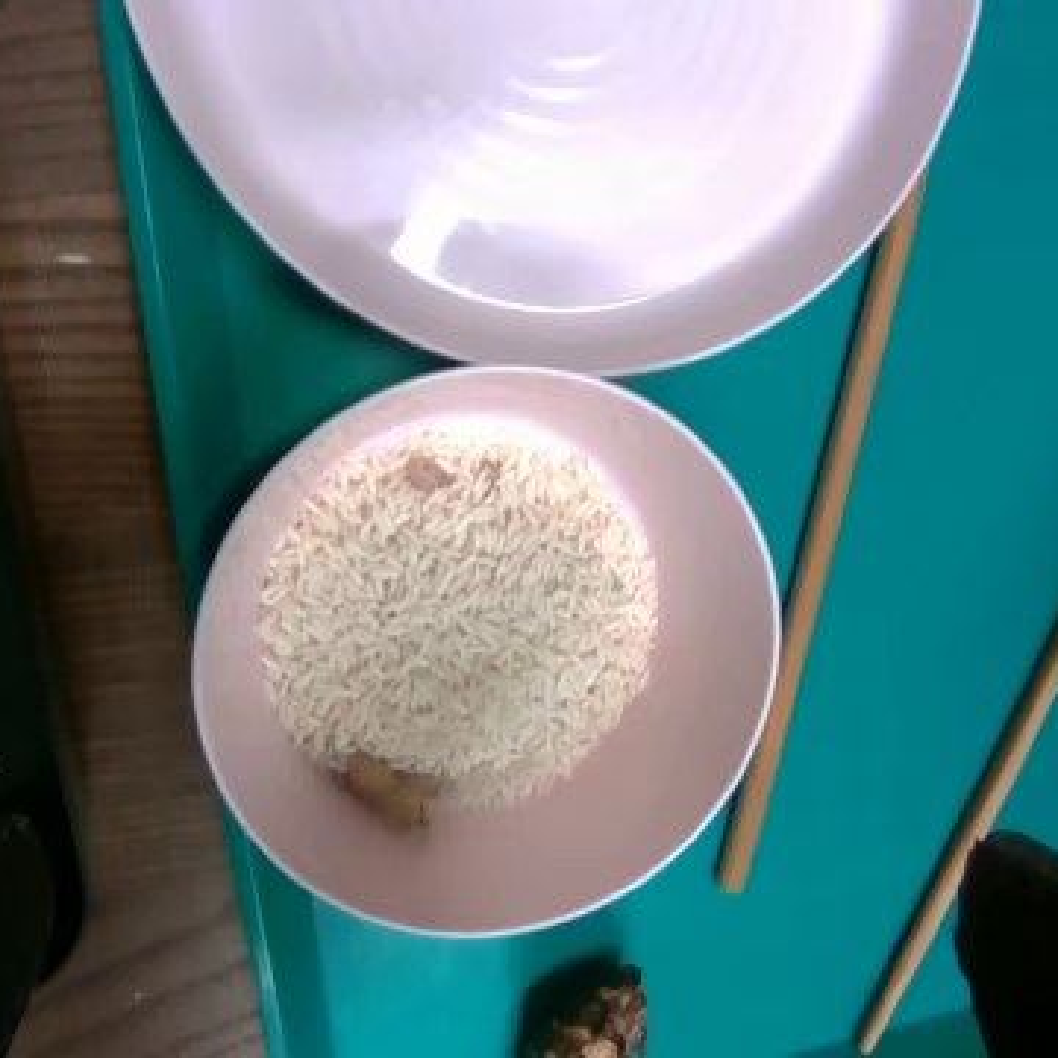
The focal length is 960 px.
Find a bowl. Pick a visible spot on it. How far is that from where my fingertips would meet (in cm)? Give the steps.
Where the fingertips would meet: at (498, 870), depth: about 9.5 cm
Bowl: at (509, 868), depth: about 21.6 cm
Ahead = object depth - fingertip depth = 21.6 - 9.5 = 12.1 cm
Right of the fingertips: about 0.1 cm
Down from the fingertips: about 4.2 cm
Distance = sqrt(ahead^2 + right^2 + down^2) = sqrt(12.1^2 + 0.1^2 + 4.2^2) = 12.8 cm
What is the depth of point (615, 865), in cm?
21.2
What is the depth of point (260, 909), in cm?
22.5
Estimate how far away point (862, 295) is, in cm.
24.2
